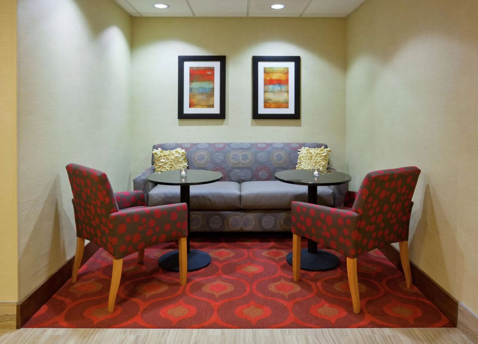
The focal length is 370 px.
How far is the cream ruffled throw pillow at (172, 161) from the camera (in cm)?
419.5
